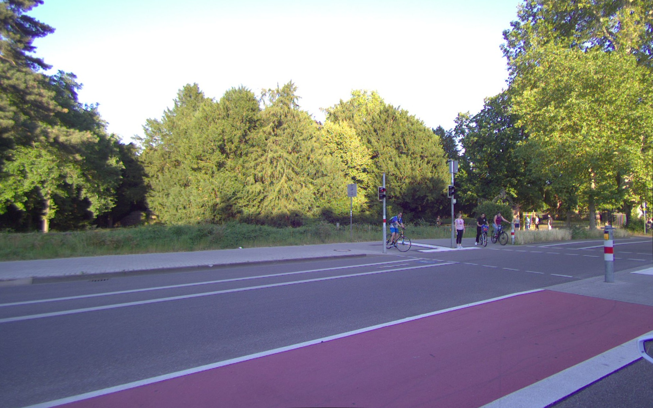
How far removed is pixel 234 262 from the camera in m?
11.2

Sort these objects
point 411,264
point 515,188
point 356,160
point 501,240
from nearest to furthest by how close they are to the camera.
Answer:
point 411,264 → point 501,240 → point 356,160 → point 515,188

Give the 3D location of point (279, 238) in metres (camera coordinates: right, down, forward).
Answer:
(-2.62, 1.65, 17.66)

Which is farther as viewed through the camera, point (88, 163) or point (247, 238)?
point (88, 163)

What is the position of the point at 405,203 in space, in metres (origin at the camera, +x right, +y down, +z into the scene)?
(9.39, -0.39, 41.02)

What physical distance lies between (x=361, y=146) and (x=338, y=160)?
19.8 feet

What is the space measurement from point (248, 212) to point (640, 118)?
3308cm

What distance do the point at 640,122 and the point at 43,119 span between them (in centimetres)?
4984

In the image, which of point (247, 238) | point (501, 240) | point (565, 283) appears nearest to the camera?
point (565, 283)

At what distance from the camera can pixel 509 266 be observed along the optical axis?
31.6 feet

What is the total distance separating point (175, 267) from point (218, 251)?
324 centimetres

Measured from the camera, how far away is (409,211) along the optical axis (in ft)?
137

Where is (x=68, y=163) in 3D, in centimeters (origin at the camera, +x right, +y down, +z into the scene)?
(-2830, -453, 3643)

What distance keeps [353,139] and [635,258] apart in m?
31.7

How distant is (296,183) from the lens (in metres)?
36.5

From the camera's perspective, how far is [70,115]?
34469 mm

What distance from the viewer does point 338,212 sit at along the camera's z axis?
35.4 m

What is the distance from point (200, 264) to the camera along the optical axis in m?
10.7

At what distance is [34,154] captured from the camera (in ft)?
120

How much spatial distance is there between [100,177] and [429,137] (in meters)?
38.2

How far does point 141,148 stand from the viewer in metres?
43.5

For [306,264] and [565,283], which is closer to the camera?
[565,283]

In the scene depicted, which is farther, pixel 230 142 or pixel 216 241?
pixel 230 142
